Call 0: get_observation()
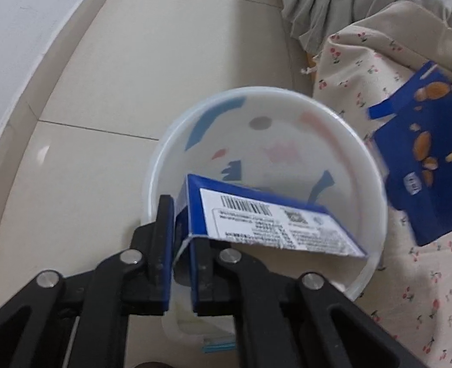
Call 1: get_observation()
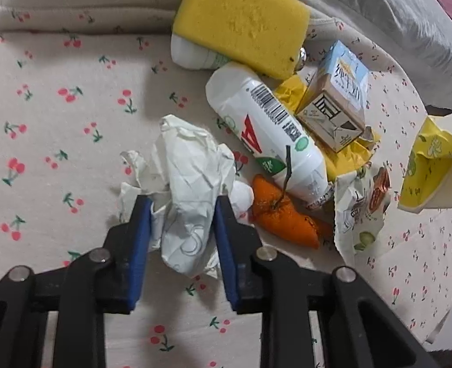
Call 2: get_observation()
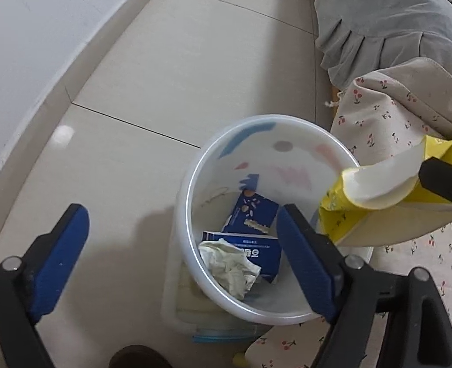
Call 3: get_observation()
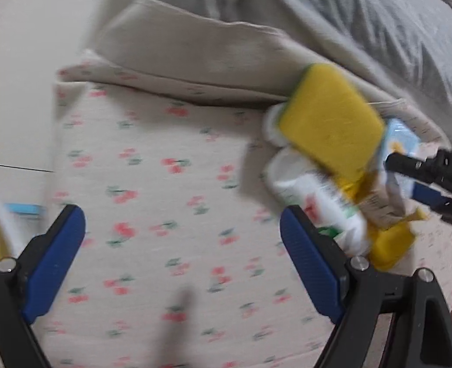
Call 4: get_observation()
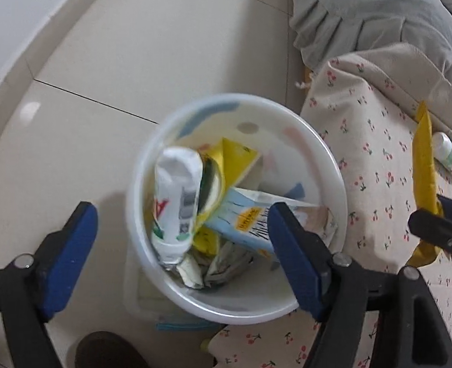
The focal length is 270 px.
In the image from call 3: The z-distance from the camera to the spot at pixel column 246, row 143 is 23 cm.
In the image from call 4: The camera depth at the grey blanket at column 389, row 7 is 27 cm.
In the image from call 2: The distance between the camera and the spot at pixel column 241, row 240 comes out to 33 cm.
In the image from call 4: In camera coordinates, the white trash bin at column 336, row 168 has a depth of 23 cm.
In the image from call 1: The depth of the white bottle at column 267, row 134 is 17 cm.
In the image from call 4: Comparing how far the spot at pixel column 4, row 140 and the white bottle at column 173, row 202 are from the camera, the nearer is the white bottle at column 173, row 202.
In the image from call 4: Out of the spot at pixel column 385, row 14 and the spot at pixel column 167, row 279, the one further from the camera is the spot at pixel column 385, row 14.
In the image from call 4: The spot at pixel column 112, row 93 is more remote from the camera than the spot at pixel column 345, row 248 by 28 cm.
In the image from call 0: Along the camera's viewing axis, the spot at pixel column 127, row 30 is 60 cm out.
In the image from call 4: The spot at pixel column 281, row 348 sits 23 cm from the camera.
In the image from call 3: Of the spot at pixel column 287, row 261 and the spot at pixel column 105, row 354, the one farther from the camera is the spot at pixel column 287, row 261.
